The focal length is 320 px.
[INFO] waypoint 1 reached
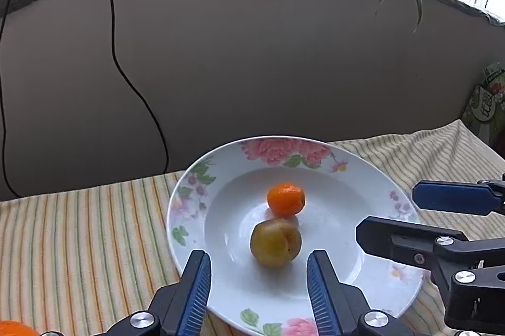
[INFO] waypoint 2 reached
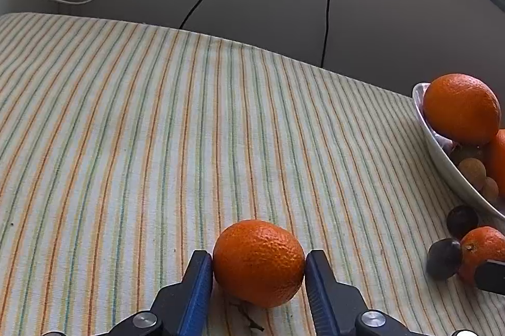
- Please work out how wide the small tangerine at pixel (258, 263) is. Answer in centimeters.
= 3.4
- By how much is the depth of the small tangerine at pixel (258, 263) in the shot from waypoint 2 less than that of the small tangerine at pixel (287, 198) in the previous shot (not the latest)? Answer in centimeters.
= 12.3
